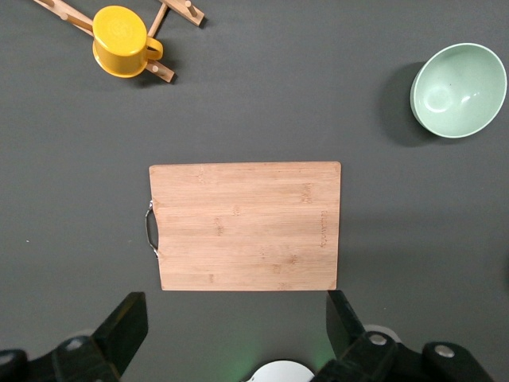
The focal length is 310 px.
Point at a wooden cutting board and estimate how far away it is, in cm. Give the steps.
Position in the image: (242, 226)
Opposite edges: (157, 228), (338, 225)
Span in the image = √((338 − 157)² + (228 − 225)²) = 181 px
True span ≈ 32.6 cm
Distance from the camera = focal length × true span / span in the image = 310 × 32.6 / 181 = 55.8 cm
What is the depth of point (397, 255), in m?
0.57
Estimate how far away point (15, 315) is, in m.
0.62
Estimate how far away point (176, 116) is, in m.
0.53
